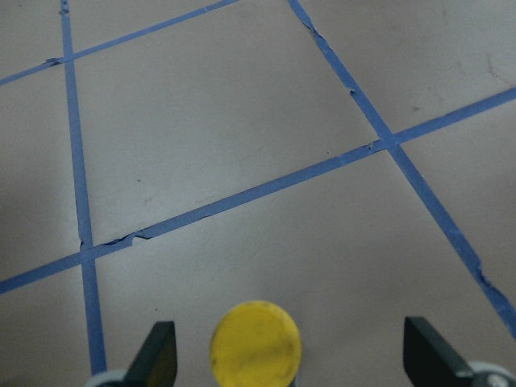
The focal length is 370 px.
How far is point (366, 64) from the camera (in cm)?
32.8
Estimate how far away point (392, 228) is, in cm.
25.0
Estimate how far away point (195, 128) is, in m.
0.323
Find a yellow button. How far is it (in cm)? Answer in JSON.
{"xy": [255, 351], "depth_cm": 15.8}
